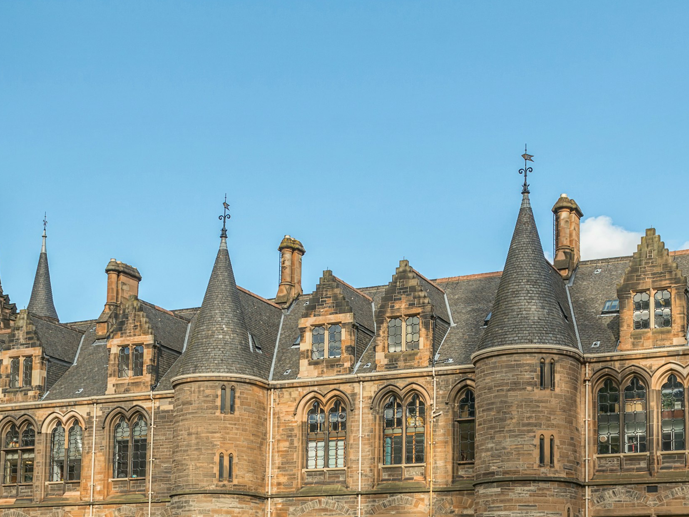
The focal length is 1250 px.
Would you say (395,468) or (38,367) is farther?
(38,367)

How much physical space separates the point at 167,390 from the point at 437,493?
488 inches

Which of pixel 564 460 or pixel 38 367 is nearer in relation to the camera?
pixel 564 460

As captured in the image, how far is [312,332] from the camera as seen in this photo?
49.4m

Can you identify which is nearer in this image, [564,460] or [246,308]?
[564,460]

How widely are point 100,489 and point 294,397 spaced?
9608 millimetres

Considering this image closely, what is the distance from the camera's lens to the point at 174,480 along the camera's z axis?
155 feet

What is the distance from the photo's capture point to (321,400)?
48537 millimetres

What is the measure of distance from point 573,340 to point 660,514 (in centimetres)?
683

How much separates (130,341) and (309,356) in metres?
8.34

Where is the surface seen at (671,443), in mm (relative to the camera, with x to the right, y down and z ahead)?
(11198, 6364, 42751)

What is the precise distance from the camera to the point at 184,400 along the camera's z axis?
47.7 metres

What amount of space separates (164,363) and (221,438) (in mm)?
6697

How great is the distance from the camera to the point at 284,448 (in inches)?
1918

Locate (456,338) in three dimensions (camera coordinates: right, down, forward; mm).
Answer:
(4303, 3083, 47926)

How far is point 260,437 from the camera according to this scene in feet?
159

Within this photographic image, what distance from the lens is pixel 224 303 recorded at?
4905 centimetres

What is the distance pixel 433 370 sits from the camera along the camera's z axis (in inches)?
1821

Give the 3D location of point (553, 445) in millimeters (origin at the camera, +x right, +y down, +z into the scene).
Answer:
(6980, 6284, 41703)

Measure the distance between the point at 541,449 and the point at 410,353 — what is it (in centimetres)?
765

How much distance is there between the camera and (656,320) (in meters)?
44.0
